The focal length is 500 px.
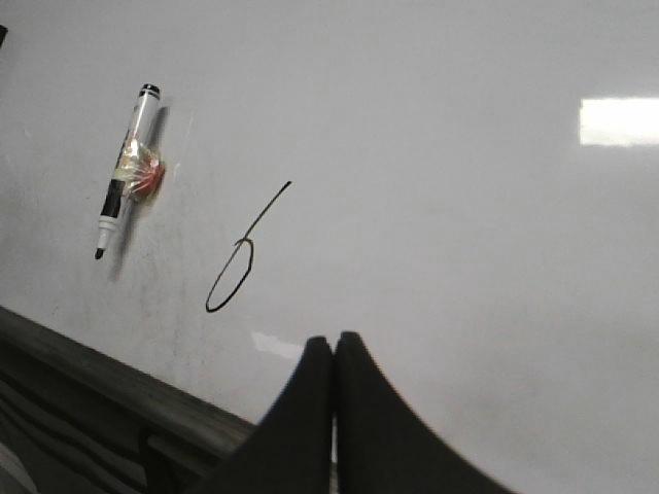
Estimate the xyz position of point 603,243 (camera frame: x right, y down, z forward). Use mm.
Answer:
(112, 3, 210)

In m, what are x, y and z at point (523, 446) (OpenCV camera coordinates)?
(0.076, 0.084, 0.204)

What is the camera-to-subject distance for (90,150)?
46.7cm

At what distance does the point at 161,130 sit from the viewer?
412 millimetres

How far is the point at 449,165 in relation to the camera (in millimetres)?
259

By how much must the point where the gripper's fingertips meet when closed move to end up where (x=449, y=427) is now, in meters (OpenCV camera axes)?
(0.050, 0.052, 0.105)

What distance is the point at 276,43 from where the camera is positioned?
14.40 inches

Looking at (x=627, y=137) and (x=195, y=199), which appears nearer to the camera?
(x=627, y=137)

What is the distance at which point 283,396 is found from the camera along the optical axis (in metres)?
0.086

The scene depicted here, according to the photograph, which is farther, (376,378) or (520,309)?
(520,309)

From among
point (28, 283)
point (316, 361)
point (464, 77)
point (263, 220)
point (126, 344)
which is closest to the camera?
point (316, 361)

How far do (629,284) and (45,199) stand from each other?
0.484 meters

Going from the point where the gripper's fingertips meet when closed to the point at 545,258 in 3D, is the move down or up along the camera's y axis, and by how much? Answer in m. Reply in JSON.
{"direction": "up", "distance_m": 0.022}

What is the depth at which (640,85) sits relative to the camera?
0.221 metres

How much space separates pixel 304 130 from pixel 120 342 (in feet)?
0.646

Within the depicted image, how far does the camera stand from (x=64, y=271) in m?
0.424

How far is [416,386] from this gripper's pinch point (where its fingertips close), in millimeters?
130

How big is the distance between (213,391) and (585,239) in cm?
21.6

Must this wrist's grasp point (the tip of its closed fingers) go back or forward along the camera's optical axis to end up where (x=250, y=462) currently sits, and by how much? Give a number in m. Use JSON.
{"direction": "back", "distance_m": 0.050}

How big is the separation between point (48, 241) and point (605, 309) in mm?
441

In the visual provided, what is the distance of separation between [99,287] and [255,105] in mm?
185

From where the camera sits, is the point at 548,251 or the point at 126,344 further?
the point at 126,344

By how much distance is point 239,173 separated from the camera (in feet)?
1.132

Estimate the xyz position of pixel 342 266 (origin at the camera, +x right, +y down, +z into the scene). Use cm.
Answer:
(0.5, 1.6, 27.7)

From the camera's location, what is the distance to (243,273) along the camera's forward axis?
0.315 m

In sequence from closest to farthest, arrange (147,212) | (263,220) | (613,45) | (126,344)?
(613,45)
(263,220)
(126,344)
(147,212)

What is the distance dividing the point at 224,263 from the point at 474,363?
0.172m
